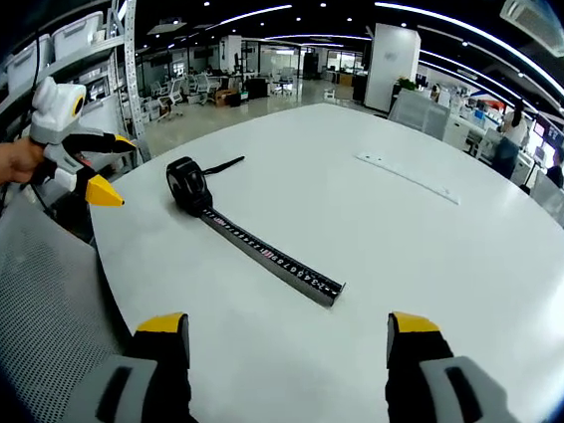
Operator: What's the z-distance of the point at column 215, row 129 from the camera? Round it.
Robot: Approx. 303 cm.
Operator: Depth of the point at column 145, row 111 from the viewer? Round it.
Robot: Approx. 329 cm.
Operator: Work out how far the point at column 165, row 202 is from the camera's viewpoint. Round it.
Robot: Approx. 36 cm.
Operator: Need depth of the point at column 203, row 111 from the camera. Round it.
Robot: Approx. 384 cm.
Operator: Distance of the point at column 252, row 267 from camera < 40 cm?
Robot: Yes.
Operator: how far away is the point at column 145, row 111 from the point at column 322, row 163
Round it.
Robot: Approx. 445 cm.
